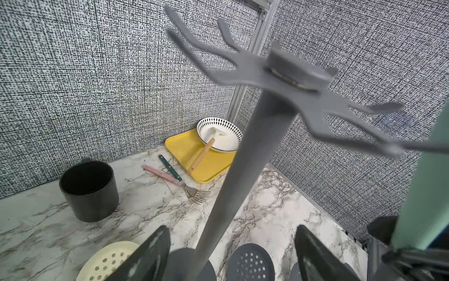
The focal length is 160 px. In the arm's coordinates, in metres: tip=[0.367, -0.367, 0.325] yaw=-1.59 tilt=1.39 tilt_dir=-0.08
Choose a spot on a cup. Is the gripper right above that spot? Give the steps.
Cup: at (88, 185)
Spot straight below the gripper: (229, 232)
Offset right in the image ≈ -0.233 m
Offset up in the image ≈ 0.170 m
Image right, in the arm's axes = (cos(yaw), sin(yaw)) = (cos(-1.59), sin(-1.59)) = (-0.019, -1.000)
Image up, in the arm's axes = (-sin(yaw), cos(yaw)) = (1.000, -0.019)
Move = offset right · image right + offset up · image up = -0.233 · (-0.019, -1.000) + 0.170 · (1.000, -0.019) = (0.174, 0.230) m
Goal = tip + move = (0.367, -0.367) + (0.174, 0.230) = (0.541, -0.137) m
Length of the move = √(0.174² + 0.230²) = 0.288 m
Lined up (within 0.02 m)? 0.288 ≥ 0.02, so no
